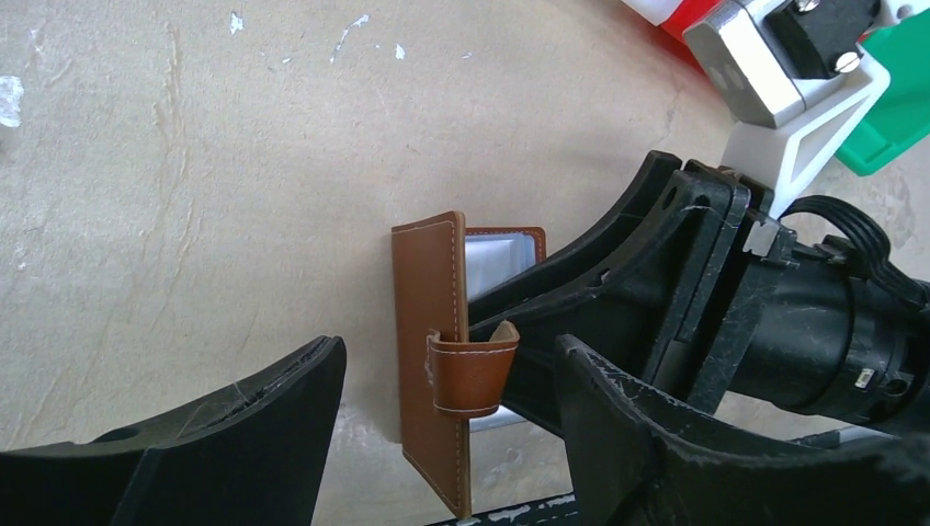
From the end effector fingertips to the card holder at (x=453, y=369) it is 1.3 centimetres.
